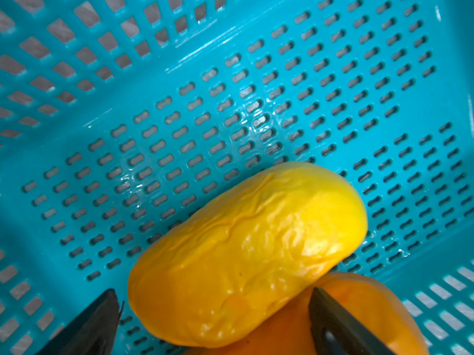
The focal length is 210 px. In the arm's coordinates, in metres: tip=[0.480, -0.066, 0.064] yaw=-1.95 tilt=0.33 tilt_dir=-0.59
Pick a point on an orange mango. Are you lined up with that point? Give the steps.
Orange mango: pixel (288, 347)
Spot straight below the gripper: (215, 299)
Error right in the picture ≈ 0.029 m
Error up in the picture ≈ -0.012 m
Picture right, in the arm's axes = (cos(yaw), sin(yaw)) = (cos(-1.95), sin(-1.95)) = (-0.370, -0.929)
Picture up, in the arm's axes = (-sin(yaw), cos(yaw)) = (0.929, -0.370)
Move = error right * picture right + error up * picture up = 0.029 * (-0.370, -0.929) + (-0.012) * (0.929, -0.370) = (-0.022, -0.023) m
New position = tip + move = (0.480, -0.066) + (-0.022, -0.023) = (0.458, -0.089) m
Distance to move = sqrt((-0.022)^2 + (-0.023)^2) = 0.032 m
Lined up (within 0.02 m)? 0.032 >= 0.02, so no
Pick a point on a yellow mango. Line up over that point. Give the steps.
Yellow mango: pixel (245, 253)
Spot straight below the gripper: (215, 299)
Error right in the picture ≈ 0.012 m
Error up in the picture ≈ 0.023 m
Picture right, in the arm's axes = (cos(yaw), sin(yaw)) = (cos(-1.95), sin(-1.95)) = (-0.370, -0.929)
Picture up, in the arm's axes = (-sin(yaw), cos(yaw)) = (0.929, -0.370)
Move = error right * picture right + error up * picture up = 0.012 * (-0.370, -0.929) + 0.023 * (0.929, -0.370) = (0.017, -0.020) m
New position = tip + move = (0.480, -0.066) + (0.017, -0.020) = (0.497, -0.086) m
Distance to move = sqrt(0.017^2 + (-0.020)^2) = 0.026 m
Lined up before the move (within 0.02 m)? 0.026 >= 0.02, so no
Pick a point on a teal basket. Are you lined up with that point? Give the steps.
Teal basket: pixel (214, 110)
Spot straight below the gripper: (215, 299)
Error right in the picture ≈ 0.003 m
Error up in the picture ≈ 0.084 m
Picture right, in the arm's axes = (cos(yaw), sin(yaw)) = (cos(-1.95), sin(-1.95)) = (-0.370, -0.929)
Picture up, in the arm's axes = (-sin(yaw), cos(yaw)) = (0.929, -0.370)
Move = error right * picture right + error up * picture up = 0.003 * (-0.370, -0.929) + 0.084 * (0.929, -0.370) = (0.077, -0.034) m
New position = tip + move = (0.480, -0.066) + (0.077, -0.034) = (0.557, -0.100) m
Distance to move = sqrt(0.077^2 + (-0.034)^2) = 0.084 m
Lined up (within 0.02 m)? 0.084 >= 0.02, so no
